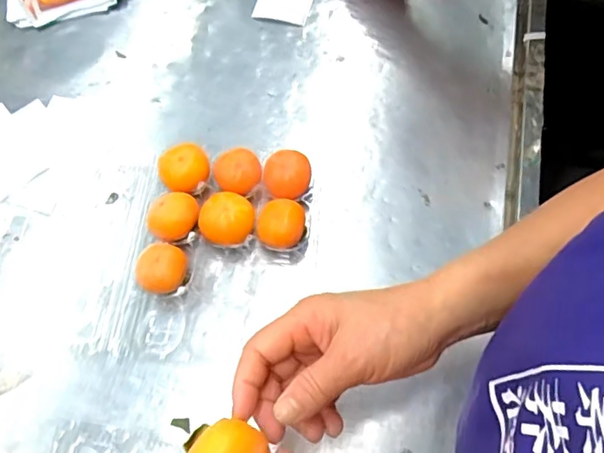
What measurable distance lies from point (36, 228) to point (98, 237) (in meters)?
0.068

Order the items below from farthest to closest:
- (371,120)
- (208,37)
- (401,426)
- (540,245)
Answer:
(208,37), (371,120), (401,426), (540,245)

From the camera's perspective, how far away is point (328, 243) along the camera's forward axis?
0.501m

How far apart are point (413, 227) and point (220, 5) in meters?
0.384

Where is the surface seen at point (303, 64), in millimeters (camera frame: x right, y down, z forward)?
(1, -190, 601)

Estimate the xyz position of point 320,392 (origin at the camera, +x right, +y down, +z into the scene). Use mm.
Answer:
(11, 97, 298)

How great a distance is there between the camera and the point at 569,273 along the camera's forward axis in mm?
246

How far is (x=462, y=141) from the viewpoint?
555 mm

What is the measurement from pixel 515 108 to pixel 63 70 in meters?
0.524

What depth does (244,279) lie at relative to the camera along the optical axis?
496 millimetres

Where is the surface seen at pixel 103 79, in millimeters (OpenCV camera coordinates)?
(-233, -173, 603)

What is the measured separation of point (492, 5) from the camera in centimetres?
62.5

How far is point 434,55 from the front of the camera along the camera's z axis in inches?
24.27

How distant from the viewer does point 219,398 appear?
0.452 m

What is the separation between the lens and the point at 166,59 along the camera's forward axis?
61.7 cm

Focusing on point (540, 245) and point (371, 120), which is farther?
point (371, 120)

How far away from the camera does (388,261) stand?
1.619 ft

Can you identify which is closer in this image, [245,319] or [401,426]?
[401,426]

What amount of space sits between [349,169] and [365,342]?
0.272 metres

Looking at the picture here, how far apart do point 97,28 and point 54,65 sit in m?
0.070

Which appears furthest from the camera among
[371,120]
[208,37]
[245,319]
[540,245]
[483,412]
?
[208,37]

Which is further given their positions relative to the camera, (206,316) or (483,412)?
(206,316)

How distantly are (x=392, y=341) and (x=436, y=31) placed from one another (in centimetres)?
47.7
